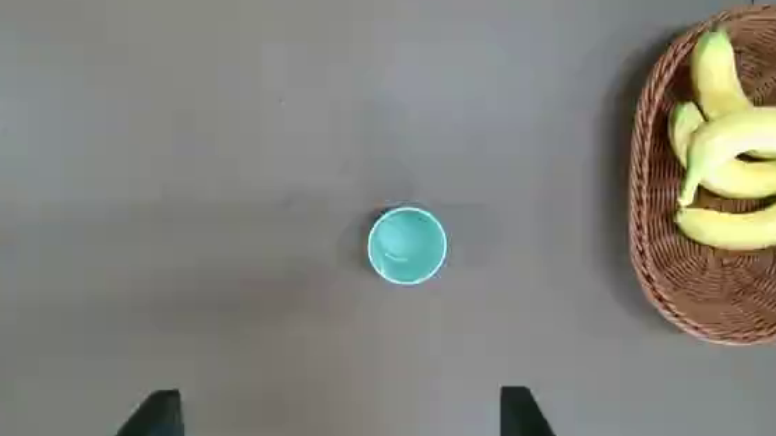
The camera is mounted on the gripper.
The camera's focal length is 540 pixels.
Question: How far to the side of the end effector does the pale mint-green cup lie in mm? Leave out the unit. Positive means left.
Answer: -40

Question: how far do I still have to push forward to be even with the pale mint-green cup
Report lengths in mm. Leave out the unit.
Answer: 431

